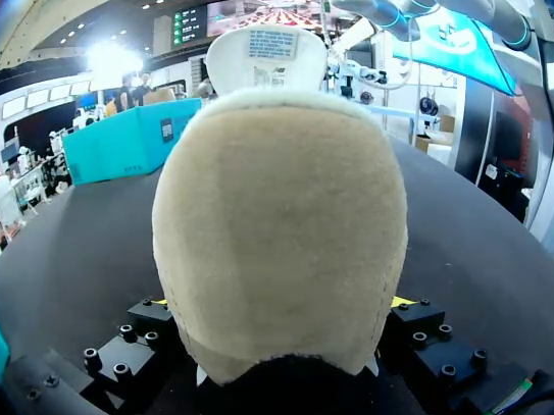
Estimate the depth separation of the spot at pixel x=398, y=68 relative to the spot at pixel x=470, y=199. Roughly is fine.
The spot at pixel x=398, y=68 sits 2.9 meters further back.
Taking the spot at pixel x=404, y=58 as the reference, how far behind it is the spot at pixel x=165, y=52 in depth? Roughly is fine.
by 3.0 meters
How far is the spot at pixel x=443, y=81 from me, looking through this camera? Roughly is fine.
Maybe 2.1 meters.
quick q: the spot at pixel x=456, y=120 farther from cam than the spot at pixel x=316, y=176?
Yep
